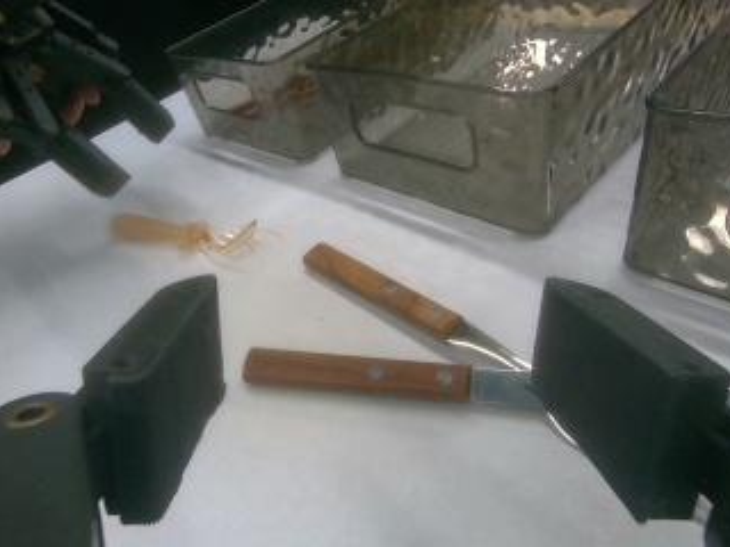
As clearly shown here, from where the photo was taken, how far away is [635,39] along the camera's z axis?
9.33 inches

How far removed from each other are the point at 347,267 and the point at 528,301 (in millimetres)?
87

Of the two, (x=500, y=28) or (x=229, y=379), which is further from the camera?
(x=500, y=28)

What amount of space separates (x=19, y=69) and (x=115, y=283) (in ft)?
0.429

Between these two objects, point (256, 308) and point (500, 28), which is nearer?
point (256, 308)

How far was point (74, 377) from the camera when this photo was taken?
248 mm

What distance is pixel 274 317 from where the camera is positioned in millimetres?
251

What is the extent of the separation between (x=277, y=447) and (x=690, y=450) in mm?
156

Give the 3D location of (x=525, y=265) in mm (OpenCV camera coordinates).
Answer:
(76, -4, 241)

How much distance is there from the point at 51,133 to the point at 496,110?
22.6cm

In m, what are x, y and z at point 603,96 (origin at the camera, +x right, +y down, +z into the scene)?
(0.110, -0.082, 0.237)

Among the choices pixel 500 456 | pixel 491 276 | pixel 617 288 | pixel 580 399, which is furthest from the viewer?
pixel 491 276

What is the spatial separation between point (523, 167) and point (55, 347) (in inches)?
10.49

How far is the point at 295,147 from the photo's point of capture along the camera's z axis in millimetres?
357

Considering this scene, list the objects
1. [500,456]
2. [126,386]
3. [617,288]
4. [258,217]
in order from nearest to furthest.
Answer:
[126,386], [500,456], [617,288], [258,217]

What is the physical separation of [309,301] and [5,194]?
14.85 inches

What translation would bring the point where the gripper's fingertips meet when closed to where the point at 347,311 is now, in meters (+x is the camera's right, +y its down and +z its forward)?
(-0.010, 0.012, 0.131)

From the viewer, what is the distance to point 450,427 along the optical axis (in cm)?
18.8

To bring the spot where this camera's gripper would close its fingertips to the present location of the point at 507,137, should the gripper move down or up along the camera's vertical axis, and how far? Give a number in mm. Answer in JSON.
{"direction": "up", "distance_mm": 66}

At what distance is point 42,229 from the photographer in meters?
0.380

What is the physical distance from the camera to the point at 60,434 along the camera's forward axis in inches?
2.24

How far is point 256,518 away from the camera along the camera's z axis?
0.579 ft

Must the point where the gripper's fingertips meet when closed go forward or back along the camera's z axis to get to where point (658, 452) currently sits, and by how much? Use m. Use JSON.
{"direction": "back", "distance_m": 0.042}

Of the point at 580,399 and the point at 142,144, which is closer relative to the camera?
the point at 580,399

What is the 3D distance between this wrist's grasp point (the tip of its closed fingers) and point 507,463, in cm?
9.7

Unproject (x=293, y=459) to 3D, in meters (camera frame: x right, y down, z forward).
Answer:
(-0.028, 0.072, 0.191)

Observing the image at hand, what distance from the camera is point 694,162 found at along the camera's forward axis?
0.574 ft
